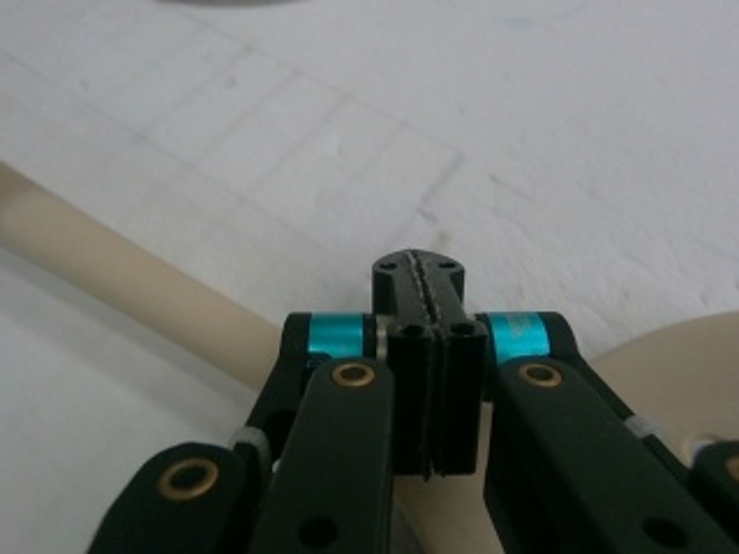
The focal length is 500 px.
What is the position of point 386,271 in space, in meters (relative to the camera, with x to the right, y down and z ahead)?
(0.003, -0.001, 0.089)

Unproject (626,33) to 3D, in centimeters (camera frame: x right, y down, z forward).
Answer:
(8.8, -8.3, 17.1)

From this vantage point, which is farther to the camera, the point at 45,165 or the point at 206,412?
the point at 45,165

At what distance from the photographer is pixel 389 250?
125mm

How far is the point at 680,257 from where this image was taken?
12.7 centimetres

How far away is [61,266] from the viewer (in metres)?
0.119

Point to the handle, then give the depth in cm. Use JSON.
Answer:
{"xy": [81, 248], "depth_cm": 12.2}

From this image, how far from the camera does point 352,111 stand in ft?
0.487

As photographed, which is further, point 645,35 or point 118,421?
point 645,35

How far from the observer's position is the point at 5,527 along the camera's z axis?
9.3 cm

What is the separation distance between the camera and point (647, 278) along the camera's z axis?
124 millimetres

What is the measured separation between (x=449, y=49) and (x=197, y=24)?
0.277ft

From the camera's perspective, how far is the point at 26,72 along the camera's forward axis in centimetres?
15.2

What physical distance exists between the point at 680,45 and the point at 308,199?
13.8 cm

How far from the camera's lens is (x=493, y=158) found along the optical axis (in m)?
0.141

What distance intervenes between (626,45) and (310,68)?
0.347ft

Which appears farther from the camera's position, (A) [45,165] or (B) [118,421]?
(A) [45,165]

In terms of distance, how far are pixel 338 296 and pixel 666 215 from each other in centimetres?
9.0
